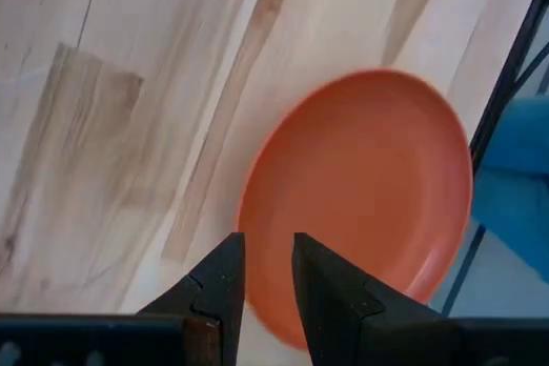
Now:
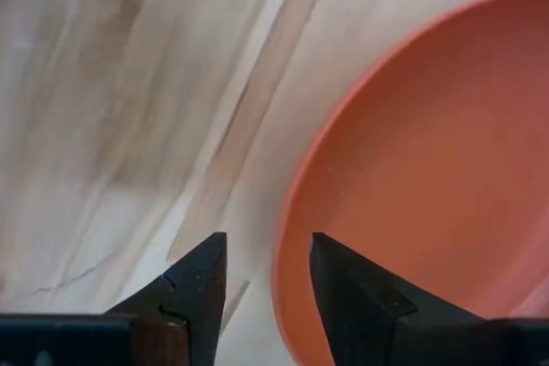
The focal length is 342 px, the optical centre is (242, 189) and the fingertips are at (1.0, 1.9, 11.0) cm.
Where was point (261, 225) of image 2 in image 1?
[224, 230]
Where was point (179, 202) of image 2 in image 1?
[167, 216]
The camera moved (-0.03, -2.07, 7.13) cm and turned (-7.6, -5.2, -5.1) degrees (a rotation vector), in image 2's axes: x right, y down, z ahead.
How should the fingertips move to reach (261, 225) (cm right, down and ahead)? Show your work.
In image 1: (224, 230)
Lens distortion: small
Without the rotation = (224, 230) rotated by (7.6, 5.2, 5.1) degrees = (254, 184)
Shift in y = 184 - 225 = -41 px
Pixels from centre = 184 - 189 = -5 px
Depth = (focal length * move down - pixels from centre * move ahead) / shift = (342 * (-2.07) - (-5) * 7.13) / (-41) = (-707.94 - (-35.65)) / (-41) = -672.29 / (-41) = 16.4 cm
Right of the camera = (x - centre x) * depth / focal length = (261 - 242) * 16.4 / 342 = 0.9 cm
Down from the camera = (y - centre y) * depth / focal length = (225 - 189) * 16.4 / 342 = 1.7 cm
From the fingertips = (right, down, depth) - fingertips = (0.9, 1.7, 16.4) - (1.0, 1.9, 11.0) = (-0.1, -0.2, 5.4) cm
Between the fingers? no
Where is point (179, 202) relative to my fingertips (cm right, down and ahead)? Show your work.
In image 1: (167, 216)
Lens distortion: small
Without the rotation = (167, 216) rotated by (7.6, 5.2, 5.1) degrees = (199, 165)
Shift in y = 165 - 202 = -37 px
Pixels from centre = 165 - 189 = -24 px
Depth = (focal length * move down - pixels from centre * move ahead) / shift = (342 * (-2.07) - (-24) * 7.13) / (-37) = (-707.94 - (-171.12)) / (-37) = -536.82 / (-37) = 14.5 cm
Right of the camera = (x - centre x) * depth / focal length = (179 - 242) * 14.5 / 342 = -2.7 cm
Down from the camera = (y - centre y) * depth / focal length = (202 - 189) * 14.5 / 342 = 0.6 cm
From the fingertips = (right, down, depth) - fingertips = (-2.7, 0.6, 14.5) - (1.0, 1.9, 11.0) = (-3.7, -1.3, 3.5) cm
Between the fingers? no
